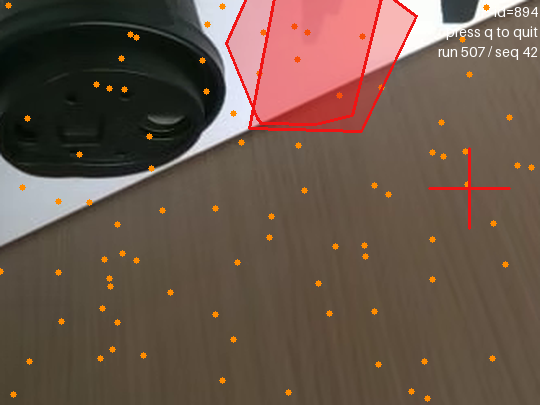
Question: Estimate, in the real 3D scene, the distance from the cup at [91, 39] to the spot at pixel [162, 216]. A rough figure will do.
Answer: Estimated: 0.29 meters.

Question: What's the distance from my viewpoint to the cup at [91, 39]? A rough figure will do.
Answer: It's about 0.19 meters away.

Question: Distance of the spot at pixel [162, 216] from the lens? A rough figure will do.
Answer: It's 0.47 meters away.

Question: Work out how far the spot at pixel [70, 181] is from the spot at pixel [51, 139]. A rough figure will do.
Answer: Best guess: 0.26 meters.

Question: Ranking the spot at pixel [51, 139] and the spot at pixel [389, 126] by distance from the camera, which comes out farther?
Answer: The spot at pixel [389, 126] is the farther one.

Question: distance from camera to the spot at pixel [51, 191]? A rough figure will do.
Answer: Around 0.48 meters.

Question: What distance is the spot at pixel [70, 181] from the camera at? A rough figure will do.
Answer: Roughly 0.48 meters from the viewpoint.

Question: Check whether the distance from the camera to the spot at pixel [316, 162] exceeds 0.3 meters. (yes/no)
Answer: yes

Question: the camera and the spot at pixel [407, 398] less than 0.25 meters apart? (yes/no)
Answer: no

